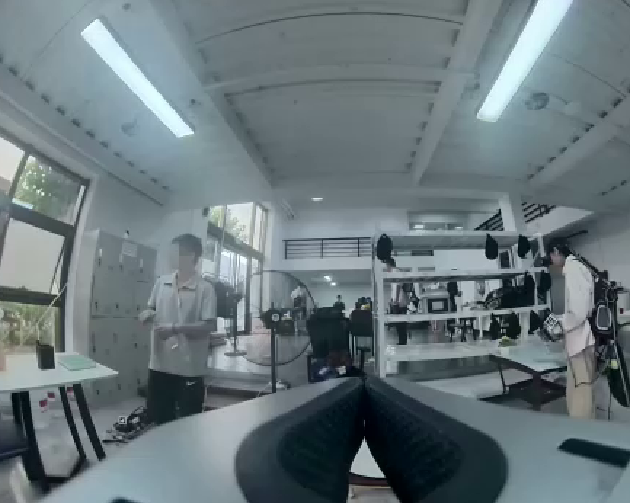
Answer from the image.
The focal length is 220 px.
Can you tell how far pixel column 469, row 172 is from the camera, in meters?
2.618 m.
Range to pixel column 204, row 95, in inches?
64.1 in.
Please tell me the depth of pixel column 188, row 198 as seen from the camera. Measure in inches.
138.7 in.
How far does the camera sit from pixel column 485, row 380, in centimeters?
182.6 cm.
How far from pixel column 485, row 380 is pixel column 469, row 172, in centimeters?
284.7 cm.
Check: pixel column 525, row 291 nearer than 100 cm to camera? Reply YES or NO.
NO.
